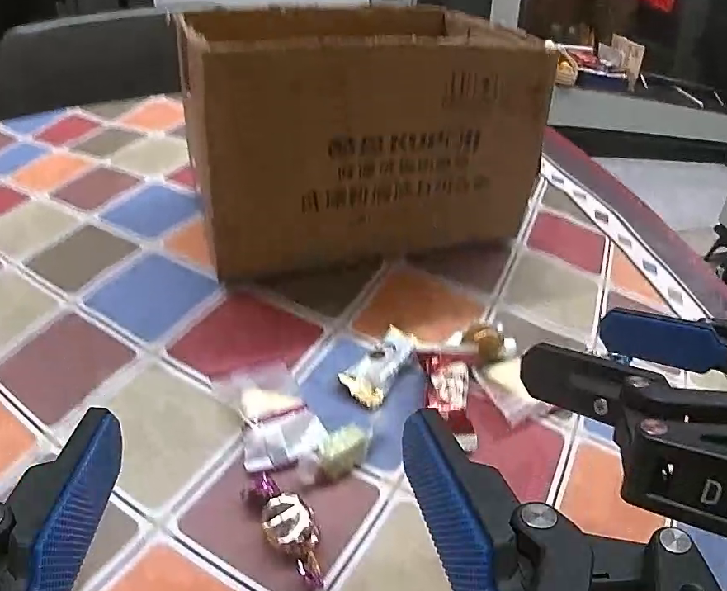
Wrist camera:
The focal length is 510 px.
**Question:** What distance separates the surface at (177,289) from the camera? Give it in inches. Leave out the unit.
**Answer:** 12.0

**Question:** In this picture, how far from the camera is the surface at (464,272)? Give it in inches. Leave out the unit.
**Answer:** 13.8

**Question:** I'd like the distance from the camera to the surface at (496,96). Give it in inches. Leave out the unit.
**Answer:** 11.4

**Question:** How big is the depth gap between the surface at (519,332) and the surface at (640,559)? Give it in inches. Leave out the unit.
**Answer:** 9.3

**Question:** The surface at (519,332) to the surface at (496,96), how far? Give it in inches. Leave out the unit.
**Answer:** 5.7

